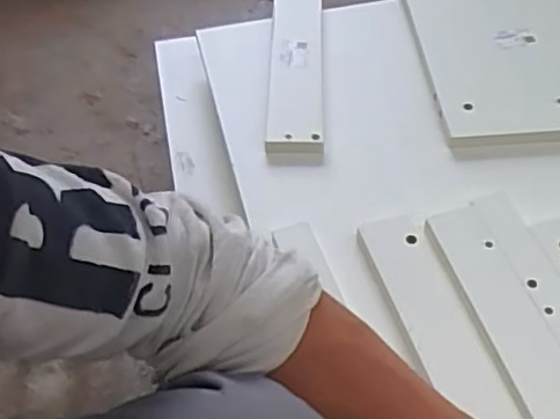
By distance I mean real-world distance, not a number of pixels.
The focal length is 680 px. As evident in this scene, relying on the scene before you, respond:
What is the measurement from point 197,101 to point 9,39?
20.85 inches

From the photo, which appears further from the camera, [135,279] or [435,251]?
[435,251]

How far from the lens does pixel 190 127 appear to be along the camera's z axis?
3.014 feet

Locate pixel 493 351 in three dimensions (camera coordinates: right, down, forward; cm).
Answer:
(20.2, 13.4, 64.0)

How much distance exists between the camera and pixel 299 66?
34.22 inches

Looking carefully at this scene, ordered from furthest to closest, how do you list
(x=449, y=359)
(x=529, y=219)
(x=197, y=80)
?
(x=197, y=80)
(x=529, y=219)
(x=449, y=359)

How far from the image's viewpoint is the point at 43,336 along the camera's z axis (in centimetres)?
35.1

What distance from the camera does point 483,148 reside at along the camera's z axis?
31.60 inches

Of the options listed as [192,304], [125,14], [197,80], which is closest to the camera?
[192,304]

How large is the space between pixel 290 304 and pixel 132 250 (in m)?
0.106

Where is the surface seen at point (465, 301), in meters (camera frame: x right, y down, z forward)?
(0.184, 0.091, 0.670)

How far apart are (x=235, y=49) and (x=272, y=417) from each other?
0.647 meters

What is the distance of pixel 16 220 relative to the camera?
322mm

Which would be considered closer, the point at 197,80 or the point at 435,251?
the point at 435,251

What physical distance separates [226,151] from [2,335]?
0.529m

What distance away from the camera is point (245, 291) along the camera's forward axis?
412mm

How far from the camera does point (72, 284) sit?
34.9 centimetres

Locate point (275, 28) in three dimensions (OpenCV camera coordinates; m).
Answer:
(-0.005, -0.246, 0.916)

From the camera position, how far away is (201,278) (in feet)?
1.331

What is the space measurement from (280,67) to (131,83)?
38.8cm

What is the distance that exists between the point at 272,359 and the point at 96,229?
13.6cm

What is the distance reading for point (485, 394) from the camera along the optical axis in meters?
0.616
